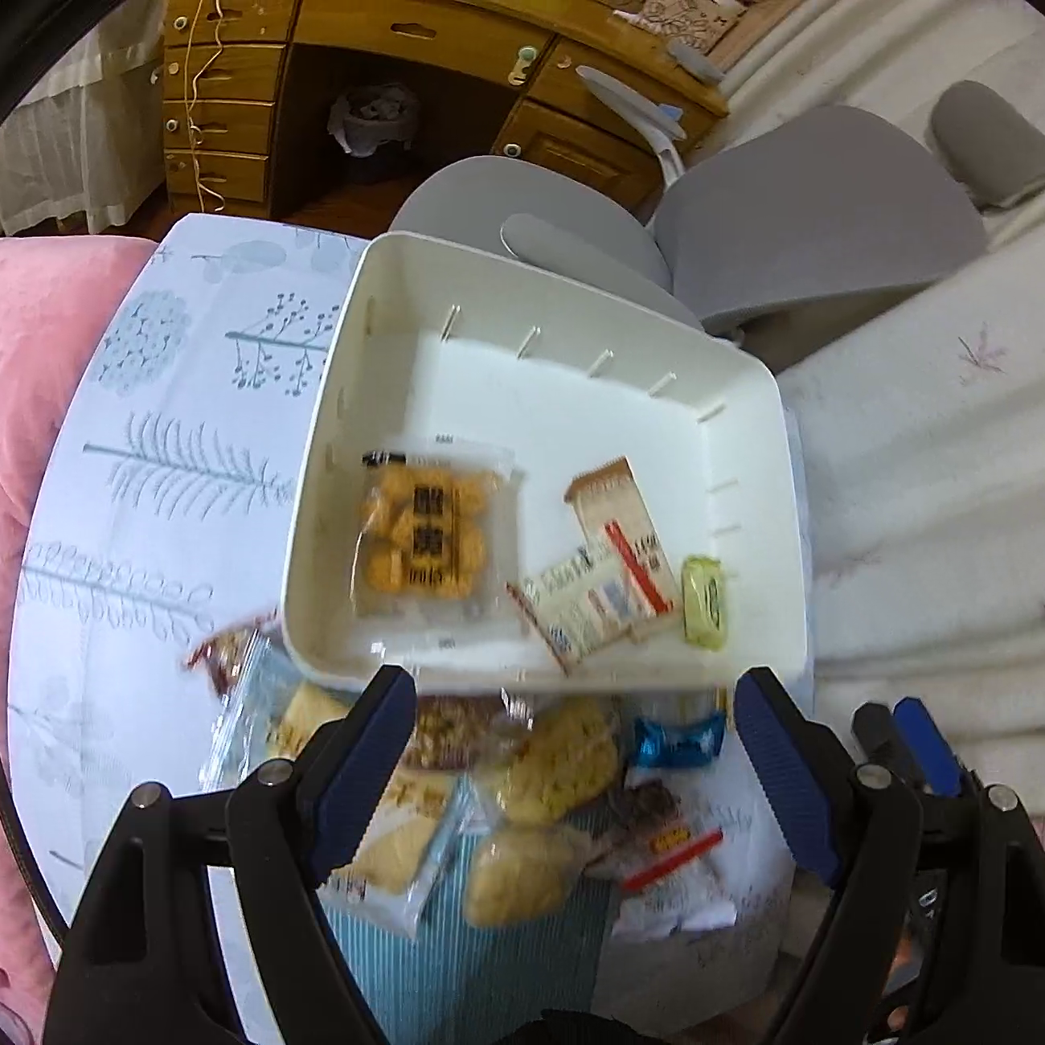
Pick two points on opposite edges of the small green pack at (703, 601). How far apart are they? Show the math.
Real size ≈ 6.9 cm
Opposite edges: (702, 556), (704, 647)
Size in pixels = √((704 - 702)² + (647 - 556)²) = 91 px
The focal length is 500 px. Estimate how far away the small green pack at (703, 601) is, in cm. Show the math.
Depth = focal length × real size / size in pixels = 500 × 6.9 / 91 = 37.9 cm
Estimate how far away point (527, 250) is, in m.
0.360
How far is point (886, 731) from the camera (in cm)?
16.4
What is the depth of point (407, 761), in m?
0.224
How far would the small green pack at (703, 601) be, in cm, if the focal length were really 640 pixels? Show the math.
Depth = focal length × real size / size in pixels = 640 × 6.9 / 91 = 48.5 cm
